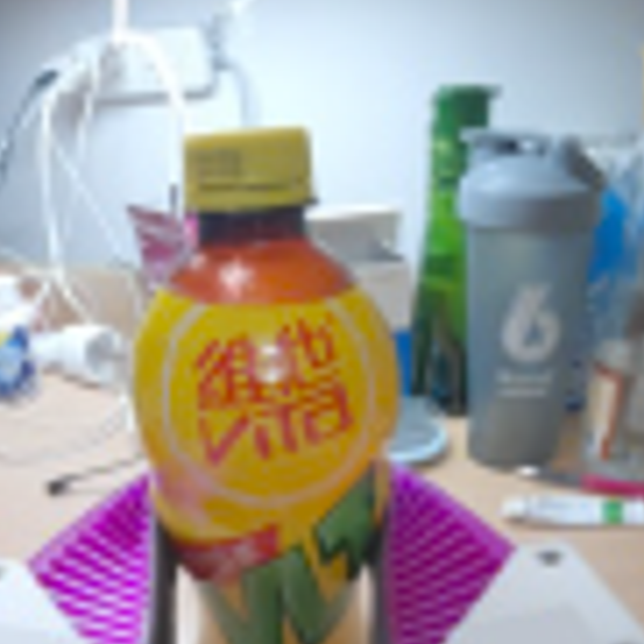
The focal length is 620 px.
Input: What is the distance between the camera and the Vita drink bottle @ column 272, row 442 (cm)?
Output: approximately 10.3 centimetres
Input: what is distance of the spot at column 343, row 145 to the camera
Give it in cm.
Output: approximately 65.7 centimetres
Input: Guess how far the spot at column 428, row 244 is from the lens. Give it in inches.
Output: approximately 18.4 inches
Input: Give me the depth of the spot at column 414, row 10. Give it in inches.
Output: approximately 22.9 inches
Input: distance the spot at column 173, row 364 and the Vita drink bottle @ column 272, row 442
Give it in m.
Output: approximately 0.021 metres
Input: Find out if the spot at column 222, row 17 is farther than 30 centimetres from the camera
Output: yes
